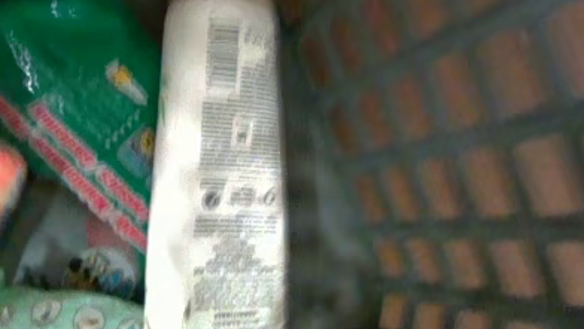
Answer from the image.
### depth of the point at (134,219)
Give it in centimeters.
21.1 cm

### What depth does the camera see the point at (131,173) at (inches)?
8.3 in

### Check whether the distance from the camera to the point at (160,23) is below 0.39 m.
yes

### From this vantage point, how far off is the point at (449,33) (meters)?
0.173 m

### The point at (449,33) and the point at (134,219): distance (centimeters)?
14.6 cm

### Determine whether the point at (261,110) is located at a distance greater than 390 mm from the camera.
no

